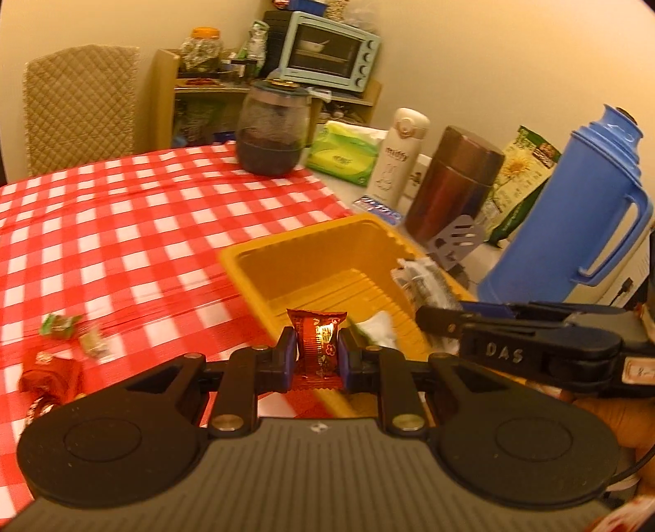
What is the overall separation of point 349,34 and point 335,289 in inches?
45.86

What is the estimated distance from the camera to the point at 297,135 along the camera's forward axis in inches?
19.38

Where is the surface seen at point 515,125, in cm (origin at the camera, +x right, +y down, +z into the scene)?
(62.9, -45.8, 80.5)

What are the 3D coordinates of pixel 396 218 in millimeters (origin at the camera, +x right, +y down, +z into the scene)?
(110, -75, 479)

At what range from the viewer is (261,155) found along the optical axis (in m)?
0.489

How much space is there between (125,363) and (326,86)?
1.260 m

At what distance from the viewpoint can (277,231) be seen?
16.32 inches

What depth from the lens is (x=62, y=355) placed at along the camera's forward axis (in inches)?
7.55

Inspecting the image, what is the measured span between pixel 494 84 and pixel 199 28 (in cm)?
108.5

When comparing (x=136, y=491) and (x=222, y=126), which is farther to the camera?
(x=222, y=126)

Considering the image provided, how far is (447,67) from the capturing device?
92.5cm

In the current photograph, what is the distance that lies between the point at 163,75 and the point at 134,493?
1.134 m

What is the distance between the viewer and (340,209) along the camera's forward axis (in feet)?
1.587

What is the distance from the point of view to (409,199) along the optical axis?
2.026 ft

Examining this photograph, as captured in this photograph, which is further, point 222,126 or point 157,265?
point 222,126

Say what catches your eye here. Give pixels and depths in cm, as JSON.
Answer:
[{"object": "white wrapper", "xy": [378, 331], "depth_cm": 29.9}, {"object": "small red candy packet", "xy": [317, 347], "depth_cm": 14.4}, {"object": "yellow tray", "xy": [260, 262], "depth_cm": 28.9}]

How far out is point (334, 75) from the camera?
1.138m

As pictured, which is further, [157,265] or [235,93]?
[235,93]
